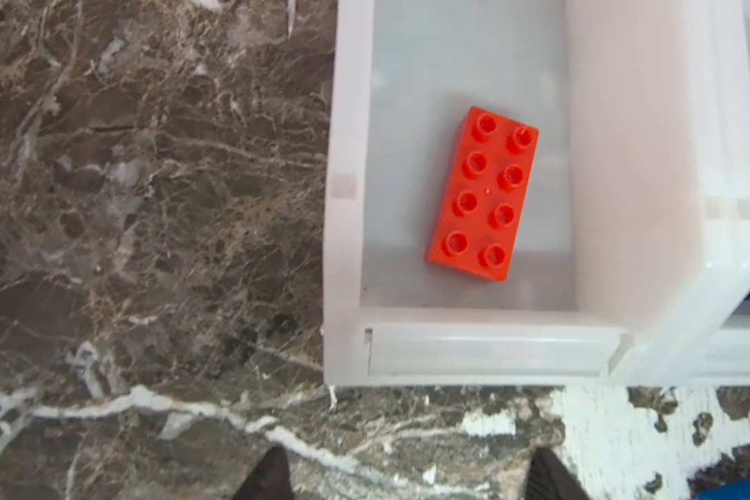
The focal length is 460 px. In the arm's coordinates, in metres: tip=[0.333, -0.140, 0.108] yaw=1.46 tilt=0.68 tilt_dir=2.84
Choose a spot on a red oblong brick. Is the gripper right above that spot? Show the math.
Red oblong brick: at (480, 195)
Going straight down, the gripper lands at: (366, 392)
Gap right in the image ≈ 0.045 m
Gap up in the image ≈ 0.074 m
Image right, in the arm's axes = (cos(yaw), sin(yaw)) = (cos(1.46), sin(1.46)) = (0.111, 0.994)
Image up, in the arm's axes = (-sin(yaw), cos(yaw)) = (-0.994, 0.111)
Move = gap right × image right + gap up × image up = 0.045 × (0.111, 0.994) + 0.074 × (-0.994, 0.111) = (-0.069, 0.053) m
Goal = tip + move = (0.333, -0.140) + (-0.069, 0.053) = (0.264, -0.087) m
Length of the move = √((-0.069)² + 0.053²) = 0.087 m
Lined up (within 0.02 m)? 0.087 ≥ 0.02, so no
